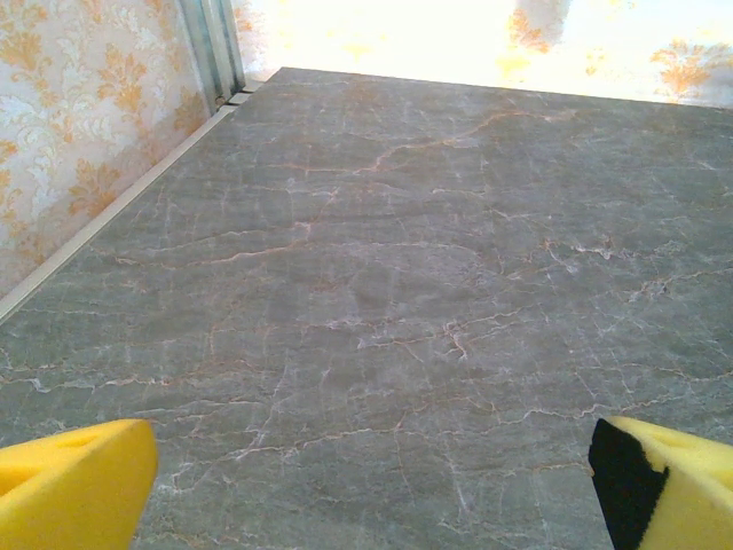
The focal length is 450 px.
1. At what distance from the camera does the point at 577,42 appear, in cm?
37.4 cm
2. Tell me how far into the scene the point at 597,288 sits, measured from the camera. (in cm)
23.3 cm
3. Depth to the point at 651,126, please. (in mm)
354 mm
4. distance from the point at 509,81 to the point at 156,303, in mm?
356 mm
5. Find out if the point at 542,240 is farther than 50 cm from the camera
No
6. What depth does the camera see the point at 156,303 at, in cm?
23.4 cm
